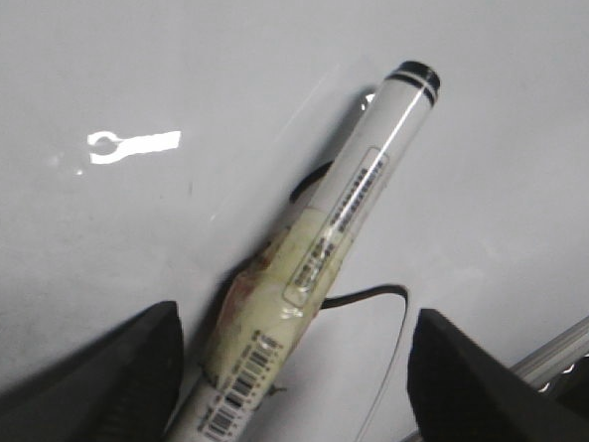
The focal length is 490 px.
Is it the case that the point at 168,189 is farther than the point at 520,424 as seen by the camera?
Yes

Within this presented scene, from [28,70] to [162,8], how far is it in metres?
0.024

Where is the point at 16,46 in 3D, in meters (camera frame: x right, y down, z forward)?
(-0.043, -0.027, 0.075)

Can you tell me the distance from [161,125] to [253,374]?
55 mm

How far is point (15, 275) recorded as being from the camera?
0.090 m

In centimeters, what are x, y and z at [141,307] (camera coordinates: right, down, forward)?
(-3.2, 1.8, 10.5)

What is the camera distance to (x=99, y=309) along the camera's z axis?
0.101 meters

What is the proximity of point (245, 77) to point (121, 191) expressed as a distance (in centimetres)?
3.4

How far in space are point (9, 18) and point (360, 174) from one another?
0.069m

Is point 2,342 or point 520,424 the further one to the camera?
point 2,342

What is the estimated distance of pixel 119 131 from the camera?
89 mm

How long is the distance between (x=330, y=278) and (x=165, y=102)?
0.167 feet

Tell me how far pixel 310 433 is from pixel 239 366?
74mm

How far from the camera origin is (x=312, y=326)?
146mm

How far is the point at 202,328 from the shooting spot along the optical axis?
0.382 ft

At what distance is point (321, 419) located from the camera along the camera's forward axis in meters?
0.166

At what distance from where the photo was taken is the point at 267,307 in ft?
0.346

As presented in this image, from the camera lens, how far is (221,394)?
4.21 inches

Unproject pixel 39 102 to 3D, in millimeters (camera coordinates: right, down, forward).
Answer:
(-42, -19, 80)

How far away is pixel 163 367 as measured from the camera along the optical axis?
10.2cm
